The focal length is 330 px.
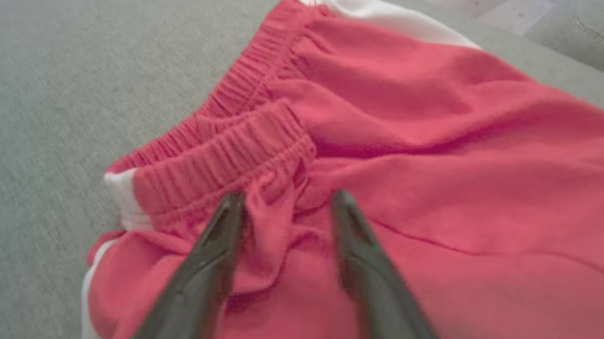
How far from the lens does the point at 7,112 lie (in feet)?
0.568

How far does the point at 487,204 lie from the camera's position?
11.6 centimetres

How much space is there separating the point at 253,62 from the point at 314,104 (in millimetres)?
33

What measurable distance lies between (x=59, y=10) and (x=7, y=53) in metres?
0.063

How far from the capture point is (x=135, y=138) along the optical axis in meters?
0.156

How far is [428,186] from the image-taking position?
117mm

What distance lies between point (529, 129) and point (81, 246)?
7.29 inches

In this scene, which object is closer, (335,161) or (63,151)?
(335,161)

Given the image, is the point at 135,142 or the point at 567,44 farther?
the point at 567,44

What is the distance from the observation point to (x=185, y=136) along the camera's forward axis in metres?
0.134

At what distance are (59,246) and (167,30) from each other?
161 millimetres

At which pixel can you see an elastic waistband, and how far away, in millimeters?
[227, 162], 122 millimeters

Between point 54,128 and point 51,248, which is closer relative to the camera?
point 51,248

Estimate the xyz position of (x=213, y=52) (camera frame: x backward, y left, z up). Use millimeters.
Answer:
(-203, 55, 73)

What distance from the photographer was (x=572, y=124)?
0.137 m

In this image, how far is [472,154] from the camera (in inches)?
5.18

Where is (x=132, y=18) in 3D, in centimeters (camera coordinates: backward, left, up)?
(-23.5, 12.5, 11.1)

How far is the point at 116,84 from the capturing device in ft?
0.604
